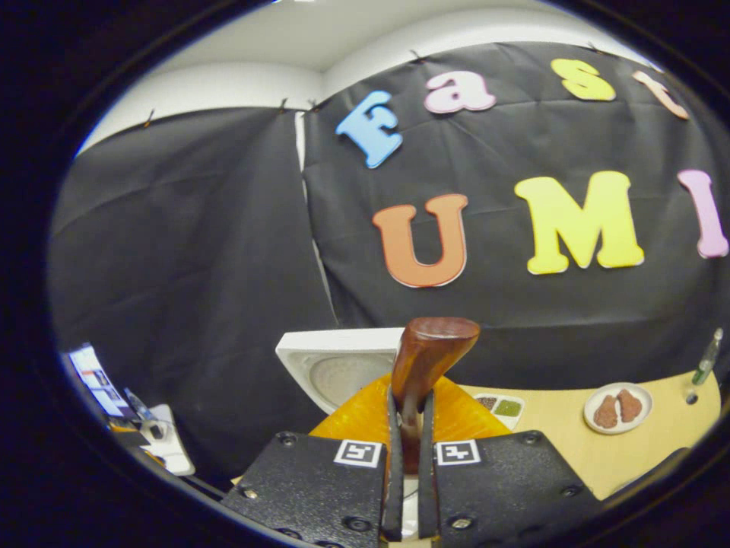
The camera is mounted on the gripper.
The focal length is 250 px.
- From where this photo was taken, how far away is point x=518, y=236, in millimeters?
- 579 mm
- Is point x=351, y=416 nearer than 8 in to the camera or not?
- yep
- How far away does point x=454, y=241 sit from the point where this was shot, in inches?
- 27.5 in
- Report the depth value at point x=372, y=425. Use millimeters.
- 86 mm
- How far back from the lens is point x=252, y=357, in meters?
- 0.867 m
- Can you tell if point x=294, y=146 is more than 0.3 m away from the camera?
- yep
